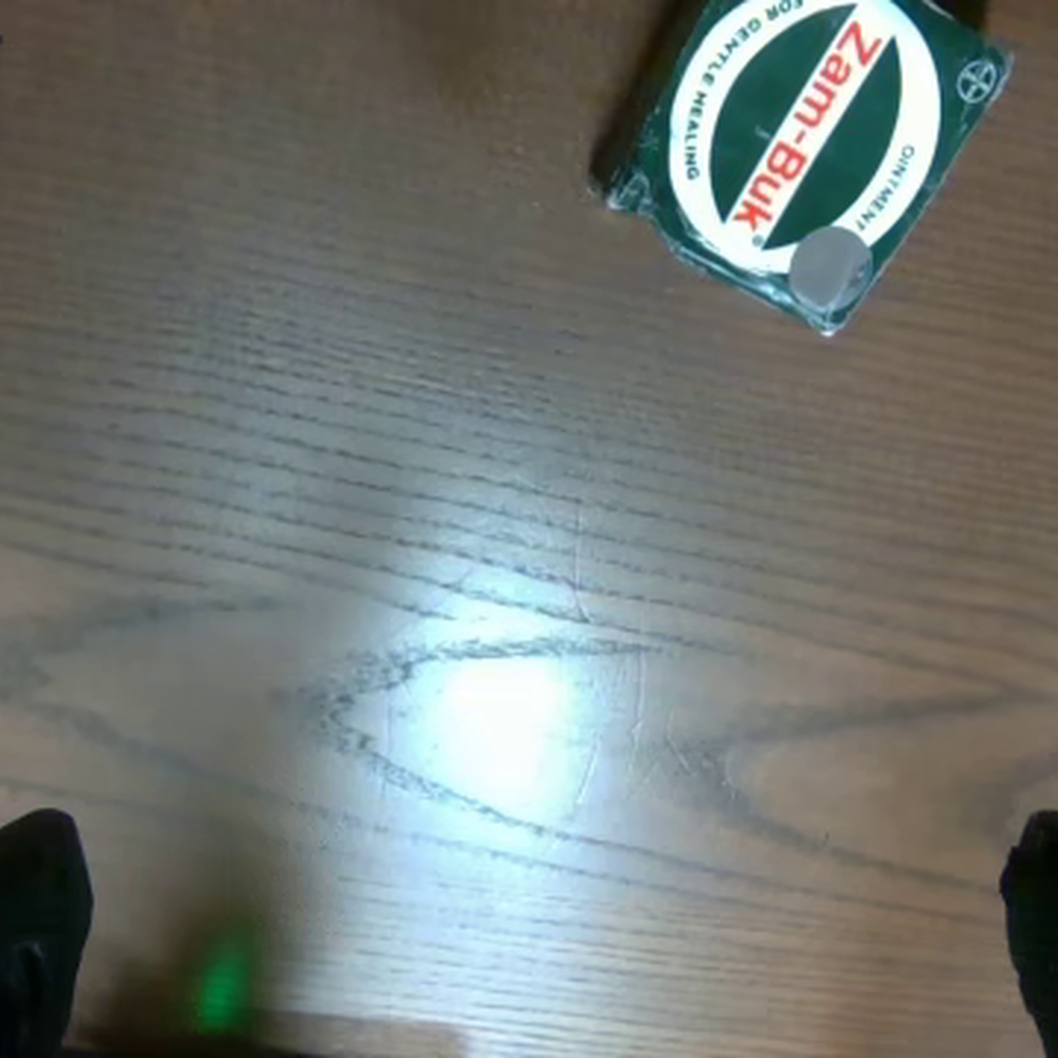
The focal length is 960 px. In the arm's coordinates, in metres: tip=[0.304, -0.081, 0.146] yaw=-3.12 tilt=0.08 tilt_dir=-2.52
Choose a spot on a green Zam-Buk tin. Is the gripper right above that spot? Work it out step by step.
Green Zam-Buk tin: at (815, 104)
Spot straight below the gripper: (498, 411)
Offset right in the image ≈ 0.062 m
Offset up in the image ≈ 0.072 m
Image right, in the arm's axes = (cos(yaw), sin(yaw)) = (cos(-3.12), sin(-3.12)) = (-1.000, -0.022)
Image up, in the arm's axes = (-sin(yaw), cos(yaw)) = (0.022, -1.000)
Move = offset right × image right + offset up × image up = 0.062 × (-1.000, -0.022) + 0.072 × (0.022, -1.000) = (-0.060, -0.073) m
Target = tip + move = (0.304, -0.081) + (-0.060, -0.073) = (0.244, -0.154) m
Length of the move = √((-0.060)² + (-0.073)²) = 0.094 m
Lined up (within 0.02 m)? 0.094 ≥ 0.02, so no
